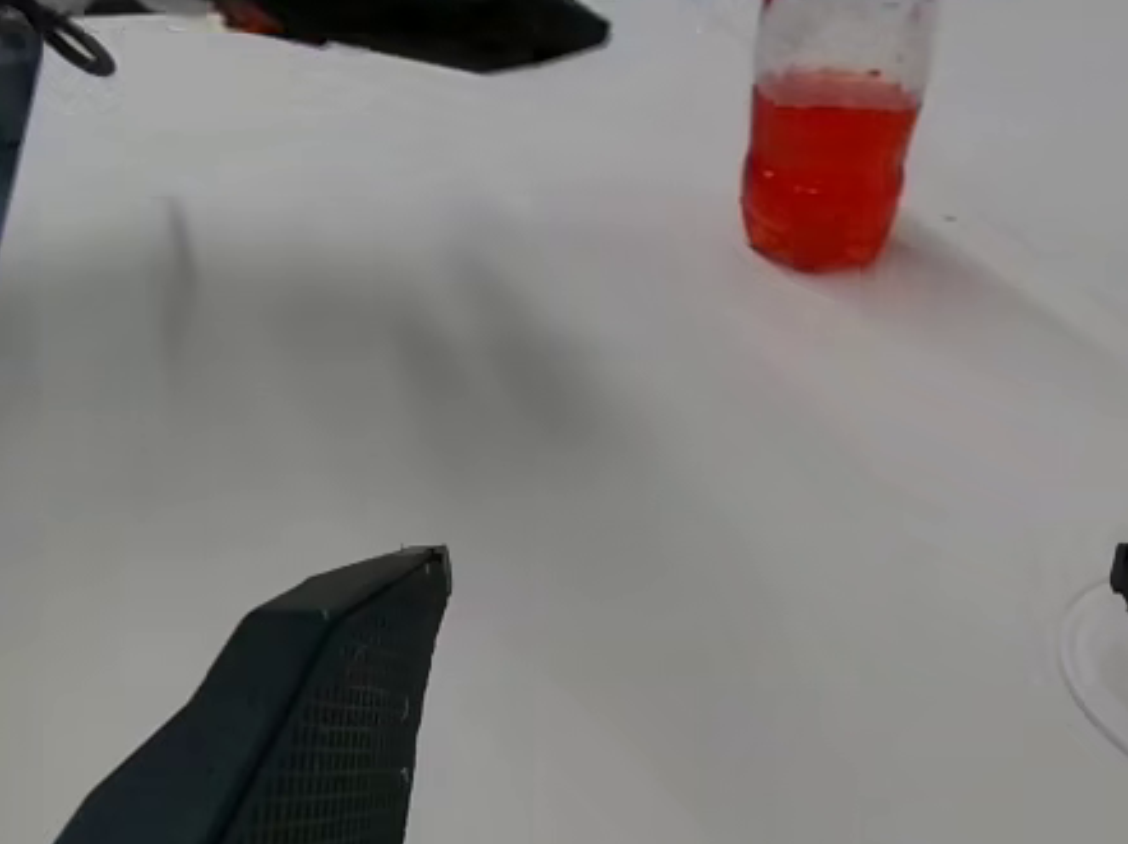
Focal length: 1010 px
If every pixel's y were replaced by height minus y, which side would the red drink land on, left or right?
Right.
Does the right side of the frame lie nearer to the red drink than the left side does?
Yes.
